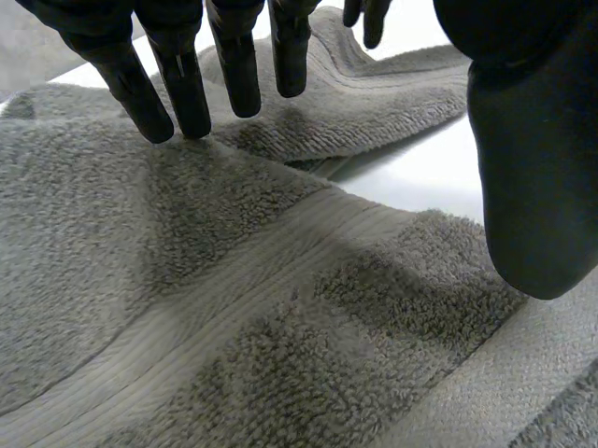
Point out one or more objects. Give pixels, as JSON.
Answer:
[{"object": "woven band", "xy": [234, 299]}]

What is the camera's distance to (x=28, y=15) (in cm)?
63.2

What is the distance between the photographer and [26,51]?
0.64 meters

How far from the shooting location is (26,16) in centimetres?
63.1
